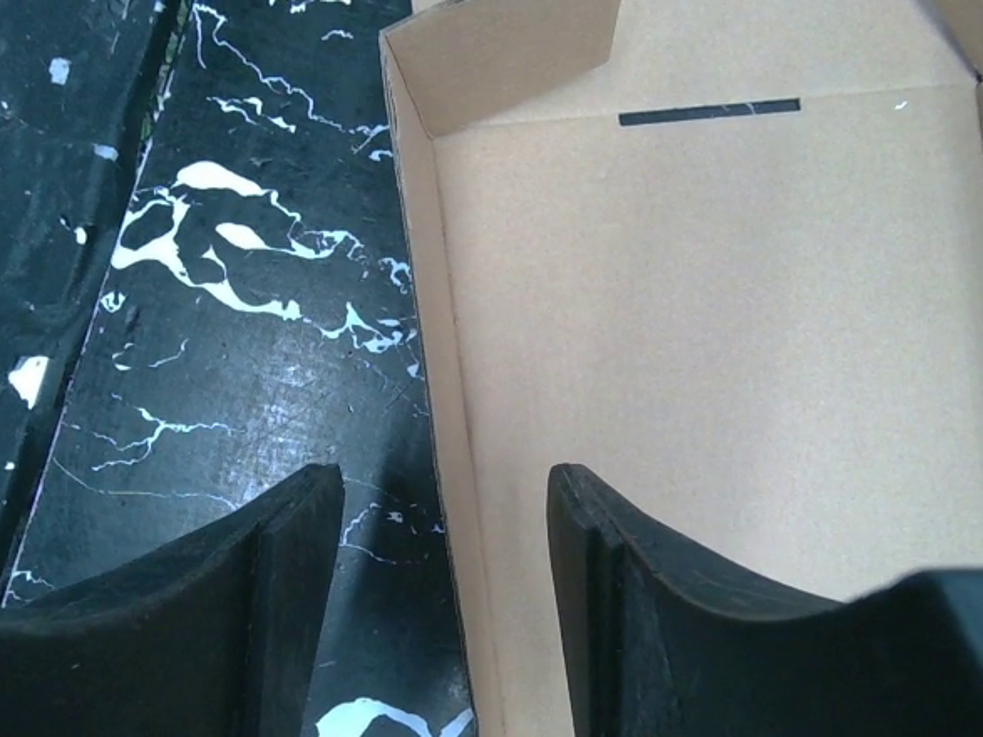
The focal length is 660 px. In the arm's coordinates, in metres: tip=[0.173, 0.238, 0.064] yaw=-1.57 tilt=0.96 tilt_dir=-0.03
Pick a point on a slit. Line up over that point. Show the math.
Slit: pixel (769, 106)
Where the gripper would land: (436, 475)
Offset right in the picture ≈ 0.104 m
Offset up in the picture ≈ 0.116 m
Picture right, in the arm's axes = (cos(yaw), sin(yaw)) = (cos(-1.57), sin(-1.57)) = (0.001, -1.000)
Picture up, in the arm's axes = (-sin(yaw), cos(yaw)) = (1.000, 0.001)
Move = offset right * picture right + offset up * picture up = 0.104 * (0.001, -1.000) + 0.116 * (1.000, 0.001) = (0.116, -0.104) m
Target = tip + move = (0.173, 0.238) + (0.116, -0.104) = (0.289, 0.134) m
Distance to move = sqrt(0.116^2 + (-0.104)^2) = 0.156 m
Lined up before the move (within 0.02 m)? 0.156 >= 0.02, so no
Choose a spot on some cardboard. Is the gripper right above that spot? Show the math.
Cardboard: pixel (735, 310)
Where the gripper would land: (436, 475)
Offset right in the picture ≈ 0.093 m
Offset up in the picture ≈ 0.051 m
Picture right, in the arm's axes = (cos(yaw), sin(yaw)) = (cos(-1.57), sin(-1.57)) = (0.001, -1.000)
Picture up, in the arm's axes = (-sin(yaw), cos(yaw)) = (1.000, 0.001)
Move = offset right * picture right + offset up * picture up = 0.093 * (0.001, -1.000) + 0.051 * (1.000, 0.001) = (0.051, -0.093) m
Target = tip + move = (0.173, 0.238) + (0.051, -0.093) = (0.224, 0.145) m
Distance to move = sqrt(0.051^2 + (-0.093)^2) = 0.106 m
Lined up (within 0.02 m)? 0.106 >= 0.02, so no
